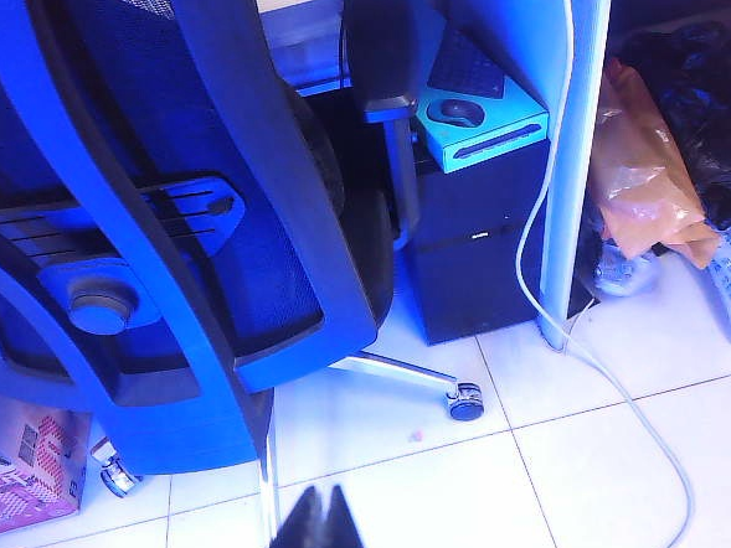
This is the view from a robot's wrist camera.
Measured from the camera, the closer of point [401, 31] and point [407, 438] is point [401, 31].
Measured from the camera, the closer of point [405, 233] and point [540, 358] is point [405, 233].
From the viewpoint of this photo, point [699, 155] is 0.94 m away.
